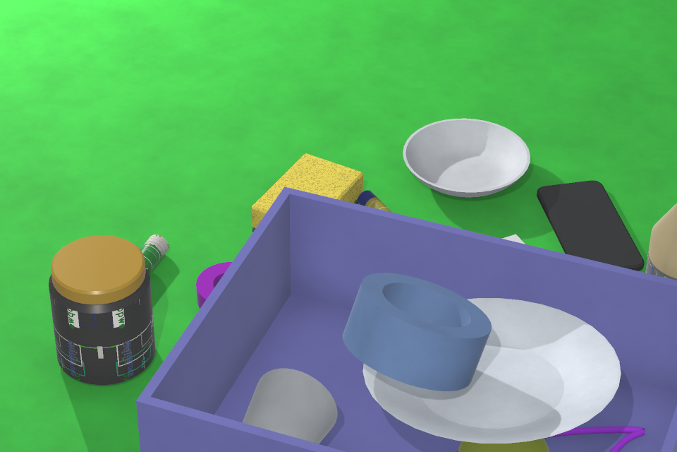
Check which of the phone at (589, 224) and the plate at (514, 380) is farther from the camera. phone
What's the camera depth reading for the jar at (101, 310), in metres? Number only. 1.52
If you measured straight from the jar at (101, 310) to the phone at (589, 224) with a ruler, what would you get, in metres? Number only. 0.51
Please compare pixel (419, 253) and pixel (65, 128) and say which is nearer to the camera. pixel (419, 253)
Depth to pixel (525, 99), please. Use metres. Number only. 1.94
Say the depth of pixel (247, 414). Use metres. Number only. 1.47
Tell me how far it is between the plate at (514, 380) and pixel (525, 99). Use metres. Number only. 0.54
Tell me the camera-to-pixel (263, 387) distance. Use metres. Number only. 1.48
